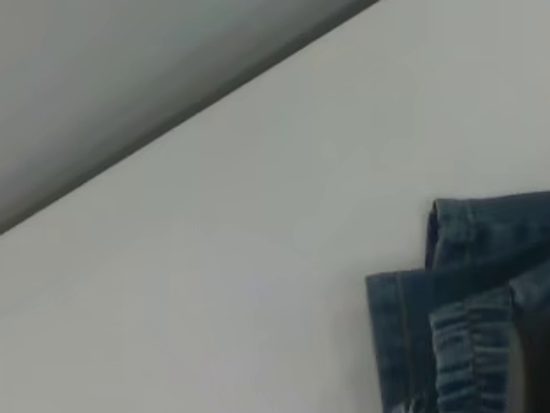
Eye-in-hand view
Prompt: Judging from the image, how far is pixel (478, 30) from pixel (480, 51)?
(A) 2.6 cm
(B) 1.3 cm
(C) 5.1 cm
Response: (B)

Prompt: Let me know the depth of pixel (480, 51).
(A) 57.0 cm
(B) 29.0 cm
Response: (A)

Prompt: distance from camera to pixel (62, 86)?
(A) 93.1 cm
(B) 58.2 cm
Response: (B)

Prompt: dist pixel (65, 364) to pixel (385, 296)?
(A) 17.3 cm
(B) 8.6 cm
Response: (A)

Prompt: For this image, determine the depth of pixel (478, 30).
(A) 57.6 cm
(B) 82.4 cm
Response: (A)

Prompt: What depth would a depth sensor at the camera report for pixel (65, 364)?
(A) 106.2 cm
(B) 57.6 cm
Response: (B)

